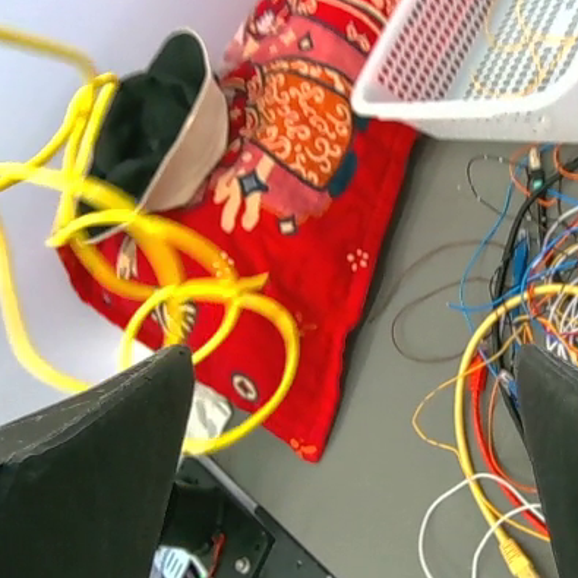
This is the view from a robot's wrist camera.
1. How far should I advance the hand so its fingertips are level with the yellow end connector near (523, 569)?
0.013 metres
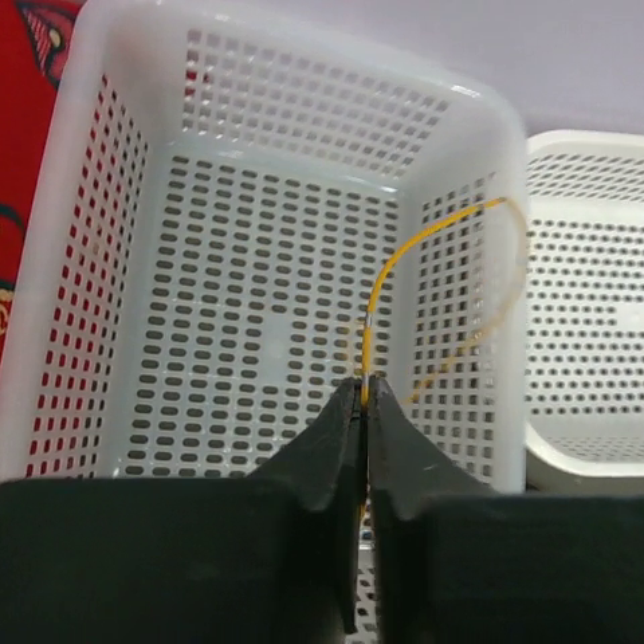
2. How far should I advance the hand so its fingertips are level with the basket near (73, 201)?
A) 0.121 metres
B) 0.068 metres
A
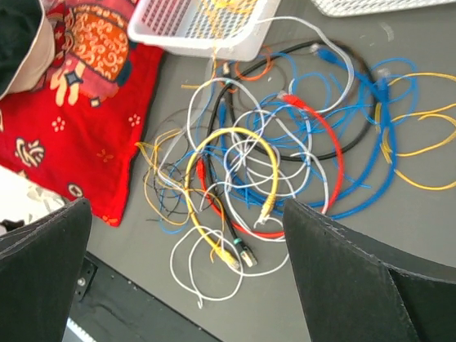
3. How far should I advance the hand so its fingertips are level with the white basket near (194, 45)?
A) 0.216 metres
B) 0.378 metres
B
